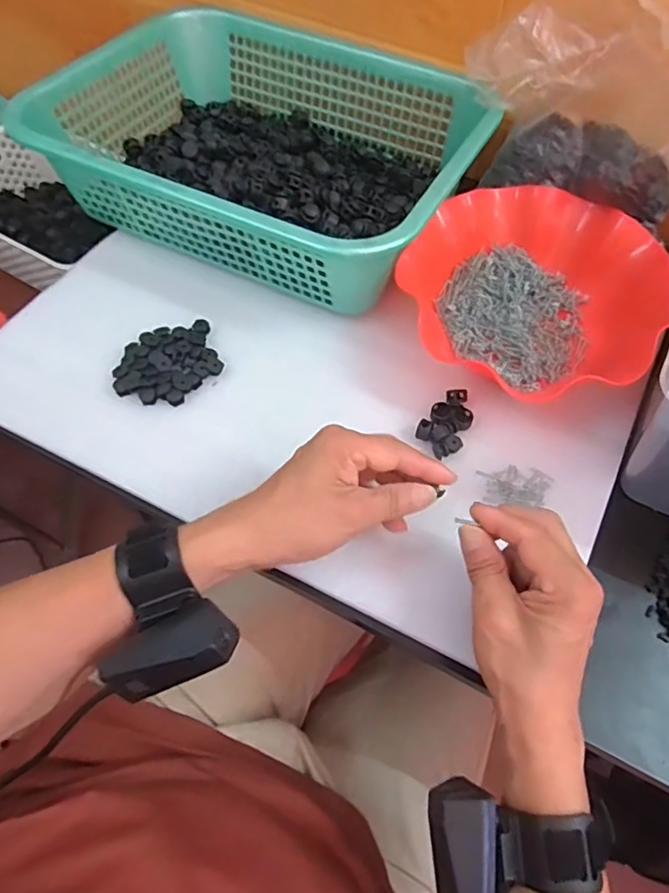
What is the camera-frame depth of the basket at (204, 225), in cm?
55.6
